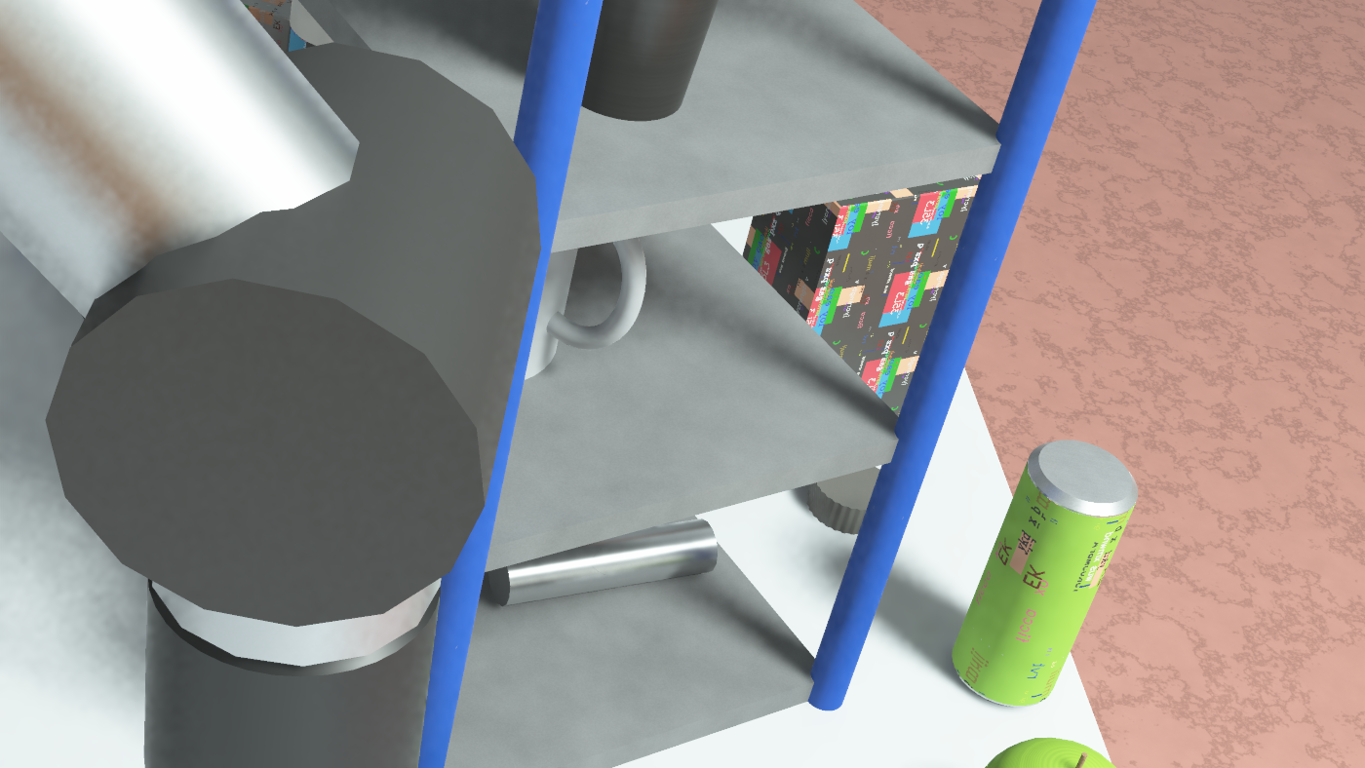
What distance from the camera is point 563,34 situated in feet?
2.187

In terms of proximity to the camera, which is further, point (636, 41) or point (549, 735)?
point (549, 735)

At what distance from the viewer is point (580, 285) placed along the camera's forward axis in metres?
0.968

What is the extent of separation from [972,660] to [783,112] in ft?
1.121

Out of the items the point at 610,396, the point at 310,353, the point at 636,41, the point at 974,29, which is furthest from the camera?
the point at 974,29

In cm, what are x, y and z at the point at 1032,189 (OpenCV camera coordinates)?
(55.0, -30.6, 336.1)

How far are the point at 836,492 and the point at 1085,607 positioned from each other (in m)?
0.164

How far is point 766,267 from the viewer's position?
1128 millimetres

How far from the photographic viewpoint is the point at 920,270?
3.701 feet

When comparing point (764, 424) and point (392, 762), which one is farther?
point (764, 424)

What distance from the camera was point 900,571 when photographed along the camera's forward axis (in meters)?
1.114

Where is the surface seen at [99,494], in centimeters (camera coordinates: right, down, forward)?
(-12.0, 2.3, 43.8)

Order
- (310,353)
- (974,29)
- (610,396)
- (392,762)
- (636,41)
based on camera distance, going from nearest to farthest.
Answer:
(310,353)
(392,762)
(636,41)
(610,396)
(974,29)

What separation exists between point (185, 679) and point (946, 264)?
2.306 ft

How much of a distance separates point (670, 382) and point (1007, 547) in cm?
19.4

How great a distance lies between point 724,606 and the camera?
104.5 centimetres

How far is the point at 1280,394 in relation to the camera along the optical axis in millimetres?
3044

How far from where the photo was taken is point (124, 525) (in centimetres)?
44.3

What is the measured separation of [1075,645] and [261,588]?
2159 millimetres

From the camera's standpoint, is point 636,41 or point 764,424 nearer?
point 636,41

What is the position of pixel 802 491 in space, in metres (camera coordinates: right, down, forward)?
(0.065, 0.058, 1.149)

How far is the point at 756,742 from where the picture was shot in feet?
3.266

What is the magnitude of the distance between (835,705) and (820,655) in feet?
0.096
